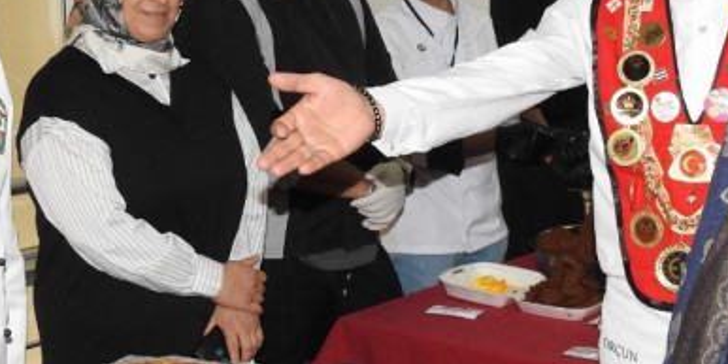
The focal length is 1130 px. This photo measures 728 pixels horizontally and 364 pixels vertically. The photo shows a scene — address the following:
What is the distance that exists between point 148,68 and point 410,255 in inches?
66.6

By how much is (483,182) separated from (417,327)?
137 cm

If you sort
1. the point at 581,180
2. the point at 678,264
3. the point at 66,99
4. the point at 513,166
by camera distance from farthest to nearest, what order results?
1. the point at 513,166
2. the point at 581,180
3. the point at 66,99
4. the point at 678,264

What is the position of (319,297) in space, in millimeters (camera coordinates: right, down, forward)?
(-120, 316, 3124)

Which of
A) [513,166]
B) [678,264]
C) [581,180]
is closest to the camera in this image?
[678,264]

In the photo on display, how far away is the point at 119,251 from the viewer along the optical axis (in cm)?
251

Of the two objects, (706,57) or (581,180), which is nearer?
(706,57)

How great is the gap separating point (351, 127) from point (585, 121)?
263 cm

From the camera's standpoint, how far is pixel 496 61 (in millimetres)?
2253

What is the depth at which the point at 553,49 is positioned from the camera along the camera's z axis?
231cm

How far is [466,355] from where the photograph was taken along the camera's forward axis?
2.70 metres

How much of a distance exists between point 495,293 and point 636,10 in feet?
3.32

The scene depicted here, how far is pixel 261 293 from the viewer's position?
278 cm

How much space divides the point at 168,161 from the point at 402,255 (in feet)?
5.38

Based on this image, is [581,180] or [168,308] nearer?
[168,308]

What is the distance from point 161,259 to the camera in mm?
2556

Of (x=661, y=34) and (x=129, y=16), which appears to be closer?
(x=661, y=34)

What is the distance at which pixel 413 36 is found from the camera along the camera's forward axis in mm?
4412

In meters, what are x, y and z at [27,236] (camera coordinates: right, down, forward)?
(-1.47, 0.24, 5.07)

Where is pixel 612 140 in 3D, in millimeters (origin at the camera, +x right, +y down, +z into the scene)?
(488, -82, 2203)

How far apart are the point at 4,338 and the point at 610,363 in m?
1.16

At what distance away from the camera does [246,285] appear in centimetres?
273

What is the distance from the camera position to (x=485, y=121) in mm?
2220
